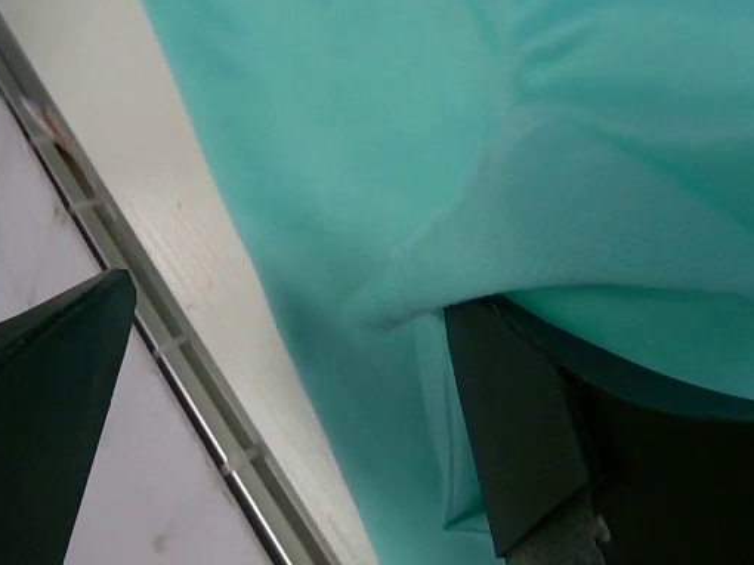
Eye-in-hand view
Prompt: Is the teal cloth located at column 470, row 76 leftwards compared to the claw?
A) Yes B) No
Response: B)

Prompt: How much approach distance remains between the fingertips and the teal cloth?
A) 54 millimeters B) 94 millimeters
Response: A)

Prompt: Tell me the gap between the fingertips and the metal rail.
A) 147 millimeters B) 80 millimeters C) 271 millimeters
Response: A)

